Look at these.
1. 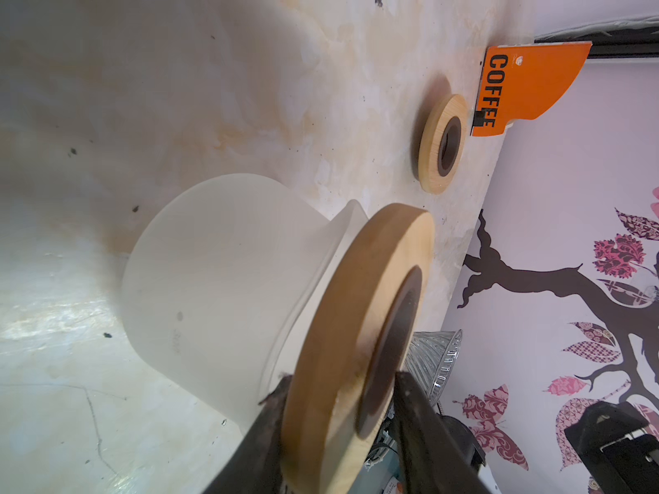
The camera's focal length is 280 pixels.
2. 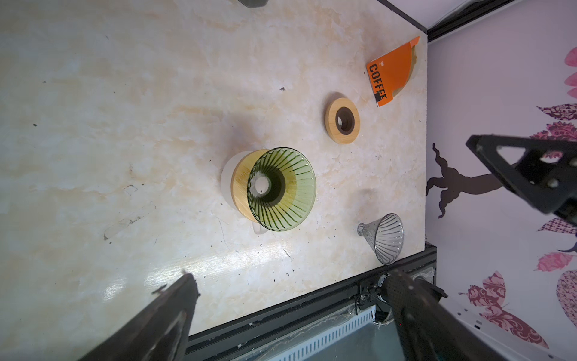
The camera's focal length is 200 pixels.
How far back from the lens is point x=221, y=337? approximately 36 centimeters
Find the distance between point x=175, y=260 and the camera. approximately 32 centimeters
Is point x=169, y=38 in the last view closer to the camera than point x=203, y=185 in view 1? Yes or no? no
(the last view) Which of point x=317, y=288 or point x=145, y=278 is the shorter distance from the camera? point x=145, y=278
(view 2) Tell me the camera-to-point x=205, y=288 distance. approximately 34 centimeters
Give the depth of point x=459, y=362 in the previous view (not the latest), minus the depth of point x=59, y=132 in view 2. 49 centimeters
